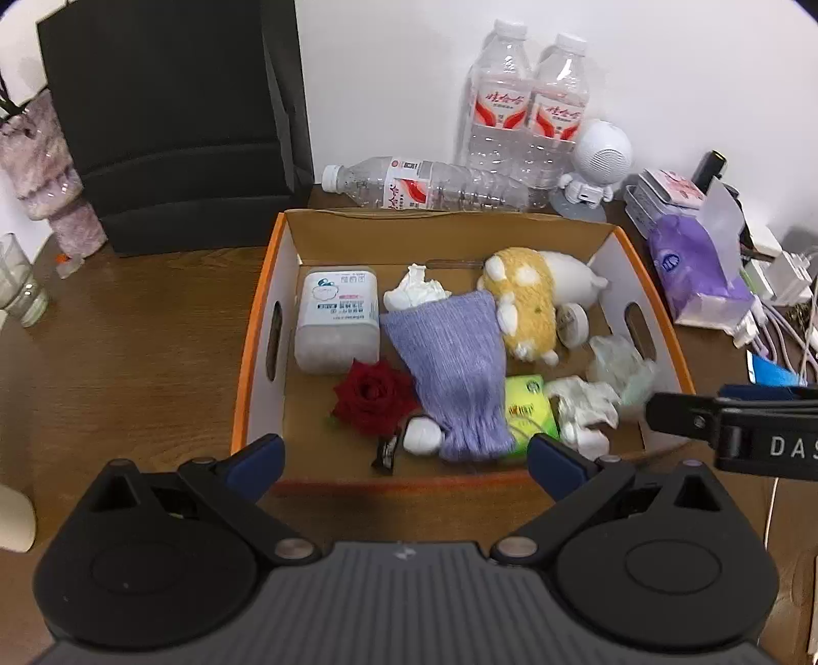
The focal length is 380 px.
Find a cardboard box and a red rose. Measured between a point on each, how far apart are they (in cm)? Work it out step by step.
Cardboard box: pixel (282, 400), depth: about 28.3 cm
Red rose: pixel (376, 396), depth: about 26.8 cm
Difference in the image plane: about 7.6 cm
Depth difference = 28.3 - 26.8 = 1.5 cm
Distance = sqrt(difference in the image plane^2 + depth difference^2) = sqrt(7.6^2 + 1.5^2) = 7.7 cm
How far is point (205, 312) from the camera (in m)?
0.34
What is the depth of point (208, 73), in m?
0.22
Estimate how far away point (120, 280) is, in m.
0.35
